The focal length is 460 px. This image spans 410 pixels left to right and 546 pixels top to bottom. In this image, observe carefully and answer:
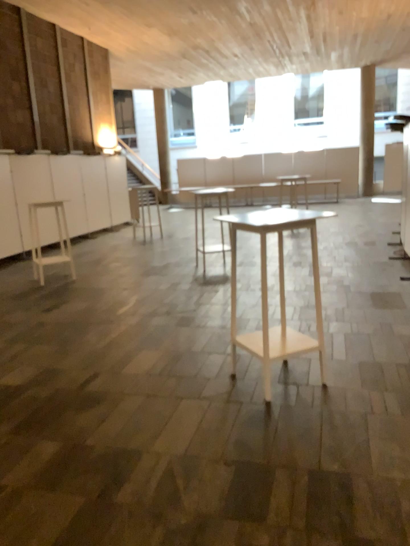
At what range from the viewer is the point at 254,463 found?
7.83ft

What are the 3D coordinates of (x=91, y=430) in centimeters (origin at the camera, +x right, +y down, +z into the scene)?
(-68, 99, 278)

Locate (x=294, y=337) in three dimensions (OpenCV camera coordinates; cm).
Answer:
(68, 52, 345)

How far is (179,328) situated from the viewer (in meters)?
4.38

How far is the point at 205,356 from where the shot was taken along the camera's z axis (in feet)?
12.4

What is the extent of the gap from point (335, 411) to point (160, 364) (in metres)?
1.42

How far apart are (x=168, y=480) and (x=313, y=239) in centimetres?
168

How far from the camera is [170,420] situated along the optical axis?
2840mm

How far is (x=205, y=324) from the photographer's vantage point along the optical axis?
14.5ft

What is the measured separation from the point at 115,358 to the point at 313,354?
5.41 ft

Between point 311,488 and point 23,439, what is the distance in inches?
66.2

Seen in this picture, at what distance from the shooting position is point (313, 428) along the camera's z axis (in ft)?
8.81

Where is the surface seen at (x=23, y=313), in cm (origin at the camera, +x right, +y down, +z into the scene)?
(-192, 49, 489)

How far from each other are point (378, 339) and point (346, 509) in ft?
7.35

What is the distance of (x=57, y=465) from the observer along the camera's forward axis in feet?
8.14

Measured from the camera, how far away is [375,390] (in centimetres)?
311

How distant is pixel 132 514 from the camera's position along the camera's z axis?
6.77 feet

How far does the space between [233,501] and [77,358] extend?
2.21m
